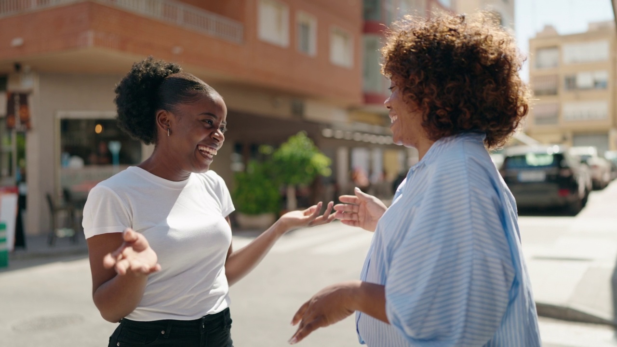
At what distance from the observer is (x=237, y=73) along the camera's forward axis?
15.6 m

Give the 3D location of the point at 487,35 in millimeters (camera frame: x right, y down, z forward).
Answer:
(514, -397, 1539)

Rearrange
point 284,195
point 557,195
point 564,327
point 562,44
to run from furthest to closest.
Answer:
point 562,44
point 284,195
point 557,195
point 564,327

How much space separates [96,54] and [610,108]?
54362mm

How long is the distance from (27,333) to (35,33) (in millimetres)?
9771

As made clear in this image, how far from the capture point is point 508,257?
1.39m

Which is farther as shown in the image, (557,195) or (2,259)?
(557,195)

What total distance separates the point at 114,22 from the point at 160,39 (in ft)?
4.46

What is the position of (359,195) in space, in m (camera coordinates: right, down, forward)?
(0.21, 0.09, 2.20)

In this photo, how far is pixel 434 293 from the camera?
1.33 m

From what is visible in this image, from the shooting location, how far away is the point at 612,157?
1385 inches

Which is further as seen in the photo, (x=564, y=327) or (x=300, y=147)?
(x=300, y=147)

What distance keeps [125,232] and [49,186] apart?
571 inches

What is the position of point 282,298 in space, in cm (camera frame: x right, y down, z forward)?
(-32, 151, 649)

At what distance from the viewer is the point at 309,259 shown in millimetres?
9234

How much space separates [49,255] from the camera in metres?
10.5

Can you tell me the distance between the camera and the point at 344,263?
8680 millimetres

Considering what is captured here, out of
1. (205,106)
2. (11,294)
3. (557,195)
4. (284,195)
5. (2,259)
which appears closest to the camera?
(205,106)

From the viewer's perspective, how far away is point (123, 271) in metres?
1.38

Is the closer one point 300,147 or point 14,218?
point 14,218

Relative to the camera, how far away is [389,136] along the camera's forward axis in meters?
21.2

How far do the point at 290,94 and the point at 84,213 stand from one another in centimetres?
1839

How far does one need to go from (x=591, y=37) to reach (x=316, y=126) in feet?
156
